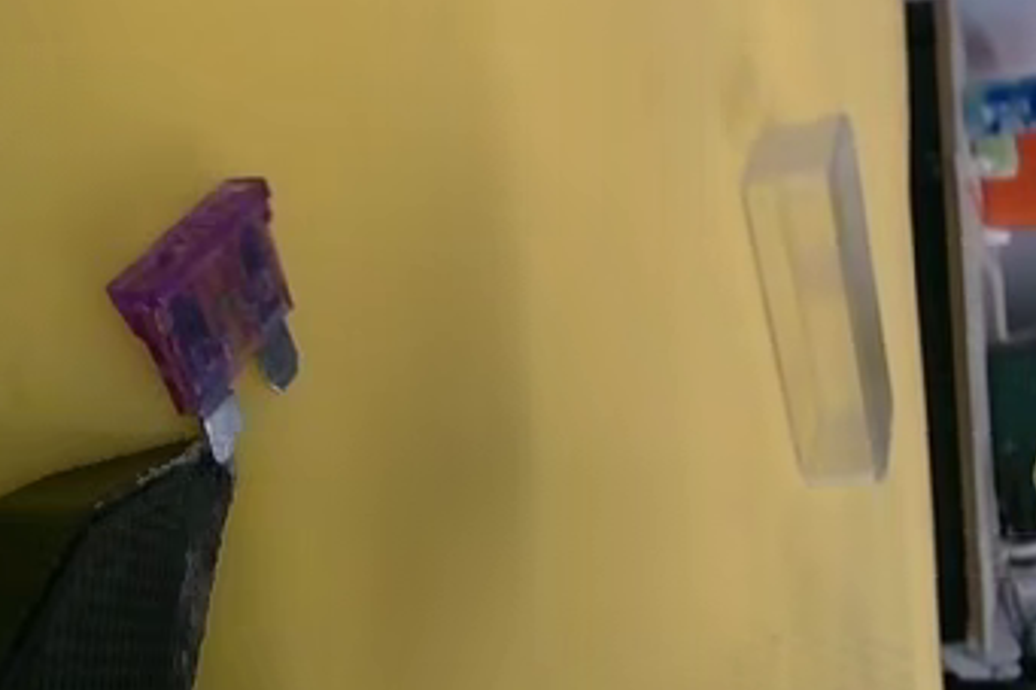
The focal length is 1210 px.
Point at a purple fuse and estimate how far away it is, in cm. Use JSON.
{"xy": [208, 296], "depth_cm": 9.6}
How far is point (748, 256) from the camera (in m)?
0.285
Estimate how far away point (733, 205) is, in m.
0.277
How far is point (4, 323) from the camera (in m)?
0.083
